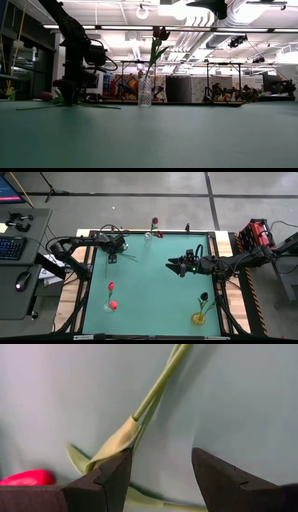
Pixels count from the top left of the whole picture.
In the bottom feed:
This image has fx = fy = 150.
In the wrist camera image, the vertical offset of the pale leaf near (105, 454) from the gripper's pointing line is 0.004 metres up.
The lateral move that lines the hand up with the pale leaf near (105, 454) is 0.041 metres left.
